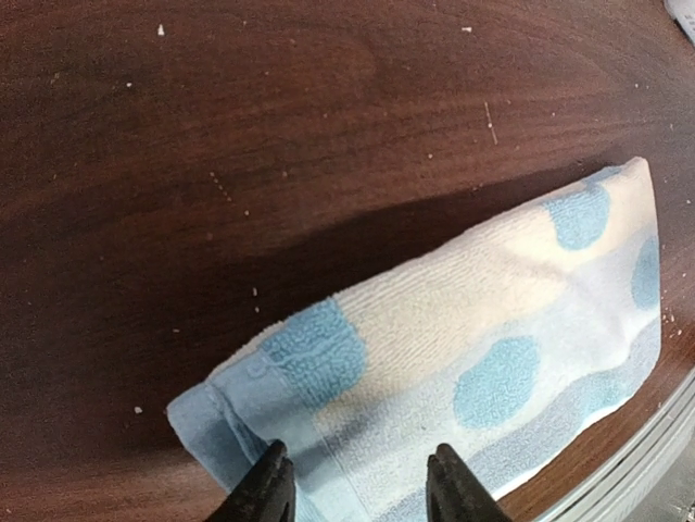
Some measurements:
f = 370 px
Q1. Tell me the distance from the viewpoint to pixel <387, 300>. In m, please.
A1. 0.101

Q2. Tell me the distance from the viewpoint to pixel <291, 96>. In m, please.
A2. 0.110

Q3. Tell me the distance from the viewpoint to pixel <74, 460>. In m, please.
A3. 0.094

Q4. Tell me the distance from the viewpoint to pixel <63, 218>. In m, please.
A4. 0.088

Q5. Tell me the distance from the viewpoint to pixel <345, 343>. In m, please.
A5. 0.096

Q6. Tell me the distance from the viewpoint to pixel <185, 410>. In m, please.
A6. 0.084

